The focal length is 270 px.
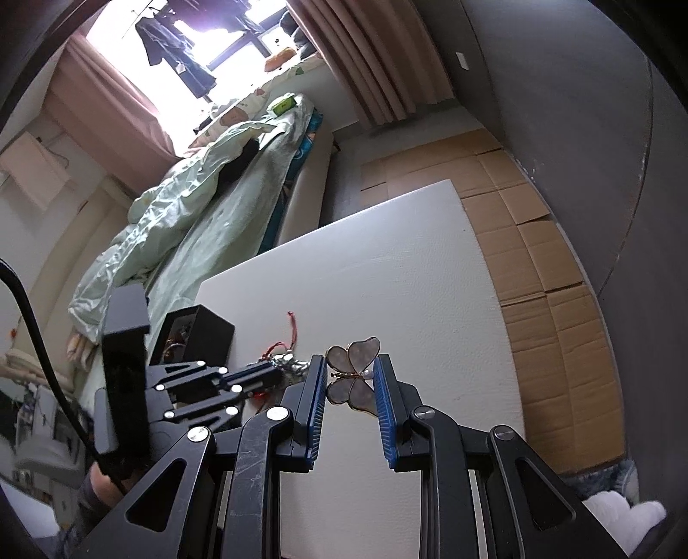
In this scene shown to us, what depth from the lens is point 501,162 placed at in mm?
812

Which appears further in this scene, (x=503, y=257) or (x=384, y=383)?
(x=503, y=257)

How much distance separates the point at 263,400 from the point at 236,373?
0.149 feet

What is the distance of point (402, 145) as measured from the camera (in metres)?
1.19

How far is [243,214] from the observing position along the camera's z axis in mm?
588

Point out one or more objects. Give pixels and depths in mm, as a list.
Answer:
- butterfly brooch (354,374): 114 mm

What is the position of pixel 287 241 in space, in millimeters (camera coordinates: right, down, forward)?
(-175, -159, 742)

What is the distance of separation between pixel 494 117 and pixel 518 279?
730 mm

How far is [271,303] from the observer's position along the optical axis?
299 mm

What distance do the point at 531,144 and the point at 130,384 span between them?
98.2 cm

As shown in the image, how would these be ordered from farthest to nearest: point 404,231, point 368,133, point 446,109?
point 368,133 → point 446,109 → point 404,231

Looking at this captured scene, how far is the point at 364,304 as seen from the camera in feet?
0.76

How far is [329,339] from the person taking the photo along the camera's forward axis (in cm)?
23.3

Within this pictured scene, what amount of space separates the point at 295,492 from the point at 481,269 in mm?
230

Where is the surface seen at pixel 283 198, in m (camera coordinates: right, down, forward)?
(-0.210, -0.317, 0.803)

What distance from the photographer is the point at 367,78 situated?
3.456ft

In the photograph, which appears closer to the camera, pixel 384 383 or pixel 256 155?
pixel 384 383

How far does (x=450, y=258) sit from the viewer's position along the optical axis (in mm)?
209
